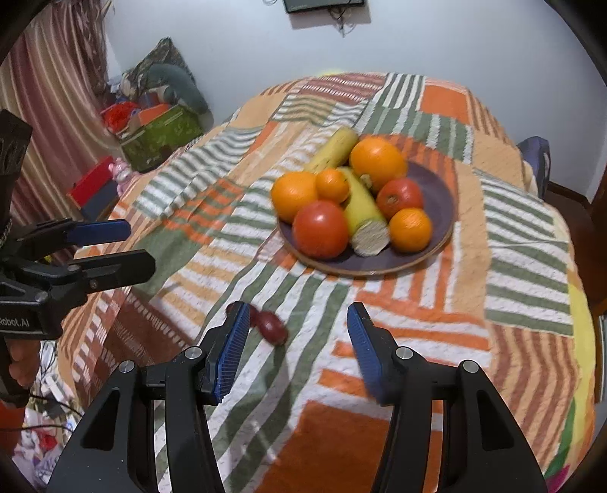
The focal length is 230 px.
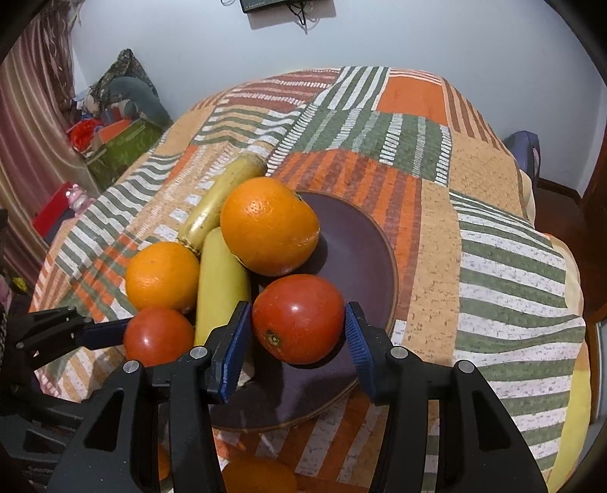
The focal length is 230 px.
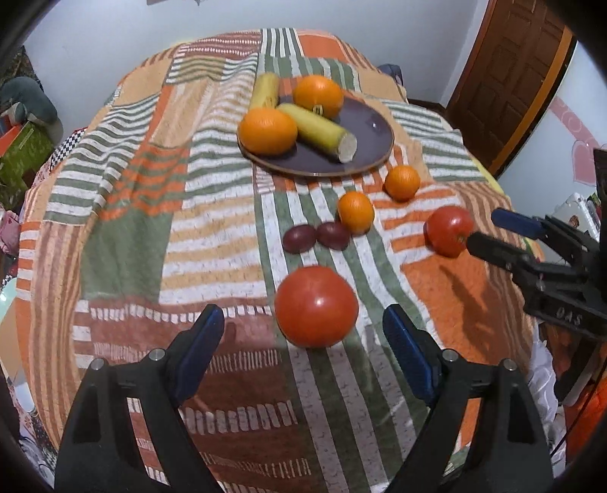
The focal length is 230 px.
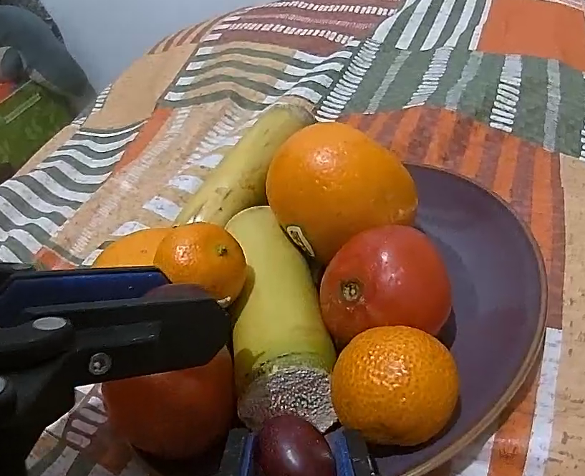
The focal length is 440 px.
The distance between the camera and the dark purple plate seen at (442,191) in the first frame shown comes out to 211 millimetres.
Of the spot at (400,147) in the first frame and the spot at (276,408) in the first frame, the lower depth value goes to the spot at (276,408) in the first frame.
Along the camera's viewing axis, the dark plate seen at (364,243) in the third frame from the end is 151 millimetres out.
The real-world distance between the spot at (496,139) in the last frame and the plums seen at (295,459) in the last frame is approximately 258 millimetres.
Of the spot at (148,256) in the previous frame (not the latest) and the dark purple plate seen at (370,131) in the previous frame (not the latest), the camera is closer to the spot at (148,256) in the previous frame (not the latest).
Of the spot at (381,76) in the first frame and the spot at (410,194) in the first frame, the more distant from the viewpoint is the spot at (381,76) in the first frame.
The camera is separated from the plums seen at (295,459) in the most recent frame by 104 millimetres.
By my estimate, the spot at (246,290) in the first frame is 203 millimetres from the camera.
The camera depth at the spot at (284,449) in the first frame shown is 106 millimetres.
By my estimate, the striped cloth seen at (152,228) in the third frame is 187 millimetres from the camera.
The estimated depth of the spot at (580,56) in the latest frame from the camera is 337 millimetres.
